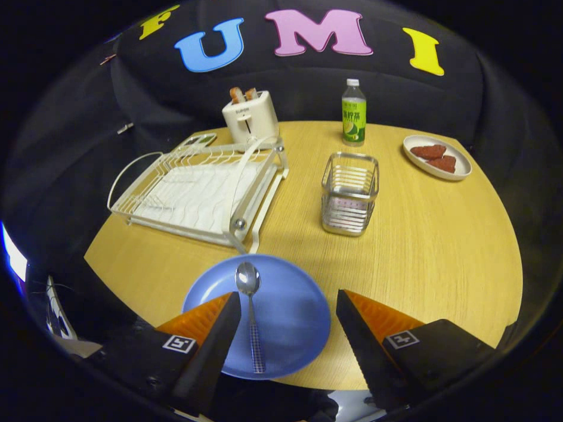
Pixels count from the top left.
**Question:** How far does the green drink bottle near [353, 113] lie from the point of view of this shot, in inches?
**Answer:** The depth is 15.0 in.

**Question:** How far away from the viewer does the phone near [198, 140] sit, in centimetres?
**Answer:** 65.7 cm or so.

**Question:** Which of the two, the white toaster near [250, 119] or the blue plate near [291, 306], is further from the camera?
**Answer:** The white toaster is further away.

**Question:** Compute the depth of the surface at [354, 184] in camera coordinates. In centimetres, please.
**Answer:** Depth: 30.3 cm.

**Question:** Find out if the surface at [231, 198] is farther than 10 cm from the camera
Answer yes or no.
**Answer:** Yes

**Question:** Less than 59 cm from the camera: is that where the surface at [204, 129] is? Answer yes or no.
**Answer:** No

